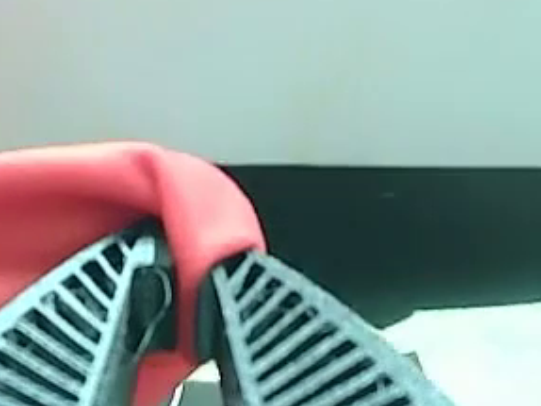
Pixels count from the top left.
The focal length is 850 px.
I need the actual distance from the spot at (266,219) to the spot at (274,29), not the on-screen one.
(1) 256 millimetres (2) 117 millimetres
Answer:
2
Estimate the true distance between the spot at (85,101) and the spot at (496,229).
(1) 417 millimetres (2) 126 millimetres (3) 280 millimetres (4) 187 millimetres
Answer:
3
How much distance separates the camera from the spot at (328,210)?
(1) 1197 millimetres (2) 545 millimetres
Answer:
2
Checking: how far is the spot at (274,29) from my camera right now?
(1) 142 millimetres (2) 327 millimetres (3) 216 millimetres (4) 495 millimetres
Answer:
4
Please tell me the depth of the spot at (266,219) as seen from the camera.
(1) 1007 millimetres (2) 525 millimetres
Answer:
2
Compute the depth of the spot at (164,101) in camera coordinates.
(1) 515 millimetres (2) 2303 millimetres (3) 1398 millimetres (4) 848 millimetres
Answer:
1
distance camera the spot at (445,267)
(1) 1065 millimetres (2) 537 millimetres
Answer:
2
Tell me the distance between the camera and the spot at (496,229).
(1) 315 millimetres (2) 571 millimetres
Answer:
2
